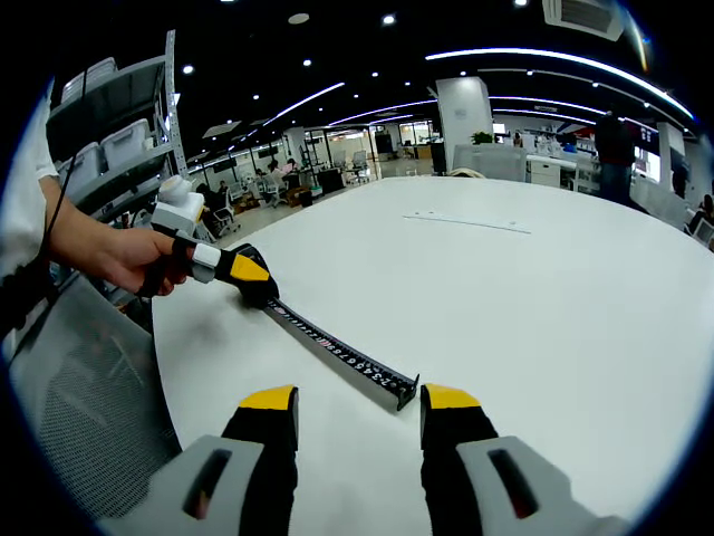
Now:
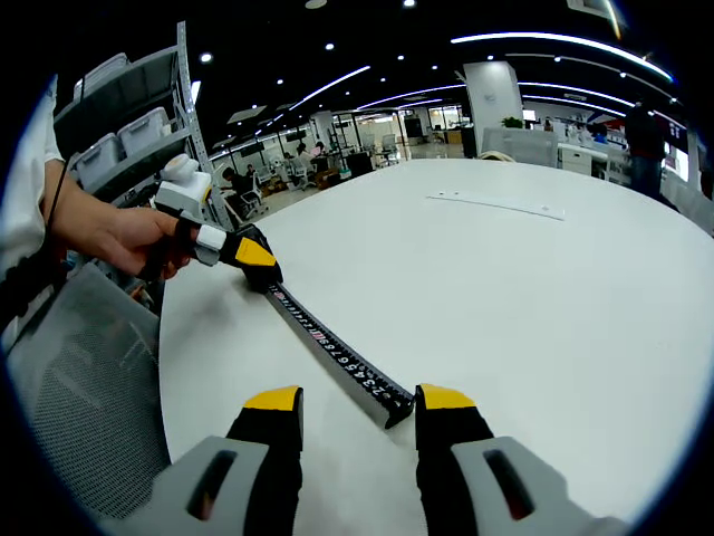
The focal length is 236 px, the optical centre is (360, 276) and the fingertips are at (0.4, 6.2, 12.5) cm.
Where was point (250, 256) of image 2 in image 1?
[245, 272]
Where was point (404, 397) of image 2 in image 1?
[407, 383]
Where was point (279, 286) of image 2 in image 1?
[277, 301]
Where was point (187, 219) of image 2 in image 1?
[183, 238]
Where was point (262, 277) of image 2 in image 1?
[258, 293]
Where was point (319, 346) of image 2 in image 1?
[327, 352]
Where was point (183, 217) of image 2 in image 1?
[179, 236]
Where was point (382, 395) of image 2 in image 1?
[389, 385]
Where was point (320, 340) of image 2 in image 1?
[327, 346]
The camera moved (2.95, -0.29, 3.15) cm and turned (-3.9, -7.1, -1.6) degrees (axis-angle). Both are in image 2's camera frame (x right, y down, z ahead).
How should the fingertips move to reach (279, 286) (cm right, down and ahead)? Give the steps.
In image 1: (277, 301)
Lens distortion: small
Without the rotation = (277, 301) rotated by (3.9, 7.1, 1.6) degrees = (309, 282)
Shift in x = 309 − 279 = 30 px
Pixels from centre = 309 − 360 = -51 px
Depth = (focal length × move right − pixels from centre × move ahead) ÷ shift = (236 × 2.95 − (-51) × 3.15) ÷ 30 = (696.2 − (-160.65)) ÷ 30 = 856.85 ÷ 30 = 28.6 cm
Right of the camera ≈ -10.3 cm
Down from the camera ≈ 1.2 cm
Offset = (right, down, depth) − fingertips = (-10.3, 1.2, 28.6) − (0.4, 6.2, 12.5) = (-10.7, -5.0, 16.1) cm
Is that point where the fingertips would close? no
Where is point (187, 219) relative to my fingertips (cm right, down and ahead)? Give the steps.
In image 1: (183, 238)
Lens distortion: too large to triangulate
Estimated depth ≈ 21.1 cm
Right of the camera ≈ -19.7 cm
Down from the camera ≈ -6.5 cm
Offset = (right, down, depth) − fingertips = (-19.7, -6.5, 21.1) − (0.4, 6.2, 12.5) = (-20.1, -12.7, 8.6) cm
Is that point where the fingertips would close? no
